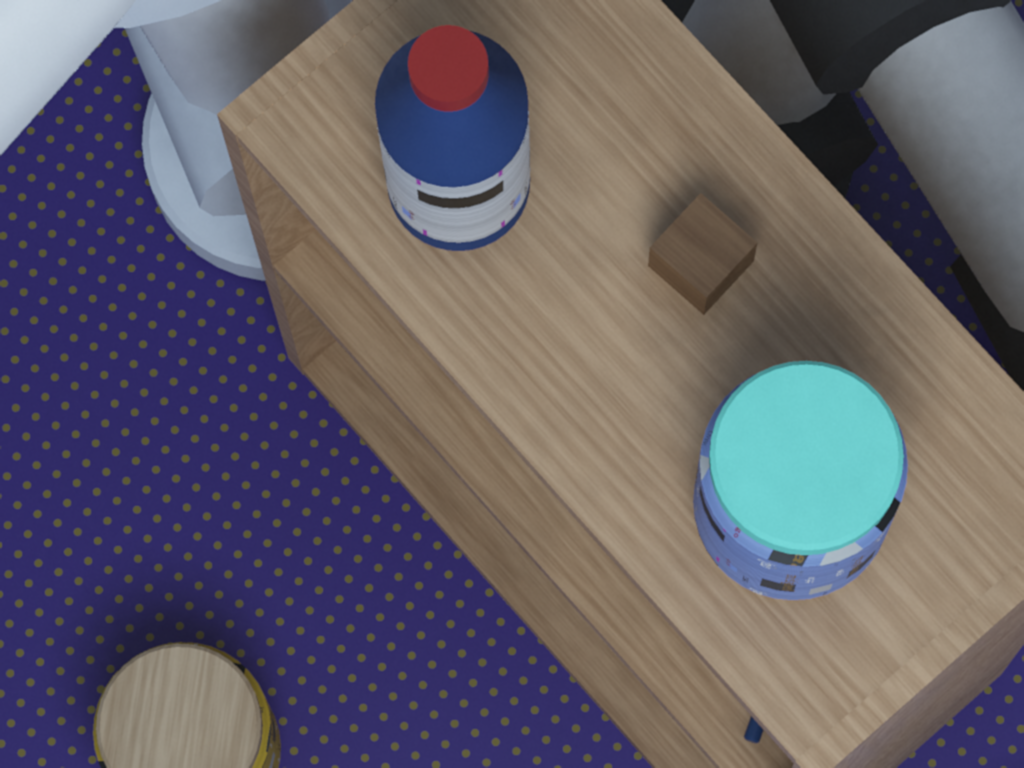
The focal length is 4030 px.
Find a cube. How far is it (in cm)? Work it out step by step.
Location: (702, 254)
Edge pixels: (672, 286), (731, 221)
Apparent size = sqrt((731 - 672)^2 + (286 - 221)^2) = 88 px
Actual size: about 3.8 cm
Depth = focal length * actual size / apparent size = 4030 * 3.8 / 88 = 174.0 cm
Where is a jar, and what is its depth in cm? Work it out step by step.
Location: (799, 480)
Edge pixels: (704, 437), (891, 522)
Apparent size = sqrt((891 - 704)^2 + (522 - 437)^2) = 205 px
Actual size: about 7.9 cm
Depth = focal length * actual size / apparent size = 4030 * 7.9 / 205 = 155.3 cm
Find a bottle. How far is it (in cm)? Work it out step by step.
Location: (454, 138)
Edge pixels: (380, 140), (528, 135)
Apparent size = sqrt((528 - 380)^2 + (140 - 135)^2) = 148 px
Actual size: about 5.7 cm
Depth = focal length * actual size / apparent size = 4030 * 5.7 / 148 = 155.2 cm
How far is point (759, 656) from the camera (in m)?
1.630
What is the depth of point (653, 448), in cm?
164.9
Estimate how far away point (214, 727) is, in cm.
198.6
